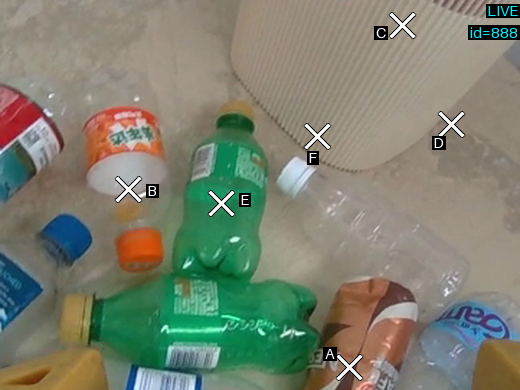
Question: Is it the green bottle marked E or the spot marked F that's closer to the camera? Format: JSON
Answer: {"answer": "green bottle marked E"}

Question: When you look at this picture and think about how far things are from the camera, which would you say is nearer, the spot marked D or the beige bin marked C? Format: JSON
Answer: {"answer": "beige bin marked C"}

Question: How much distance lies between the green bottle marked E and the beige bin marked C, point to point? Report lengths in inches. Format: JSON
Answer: {"answer_in": 6.9}

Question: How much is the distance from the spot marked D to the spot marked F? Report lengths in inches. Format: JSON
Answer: {"answer_in": 7.6}

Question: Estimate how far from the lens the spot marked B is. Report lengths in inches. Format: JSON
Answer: {"answer_in": 16.6}

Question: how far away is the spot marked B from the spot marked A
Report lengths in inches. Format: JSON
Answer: {"answer_in": 7.9}

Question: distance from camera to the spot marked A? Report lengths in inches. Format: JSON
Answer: {"answer_in": 14.2}

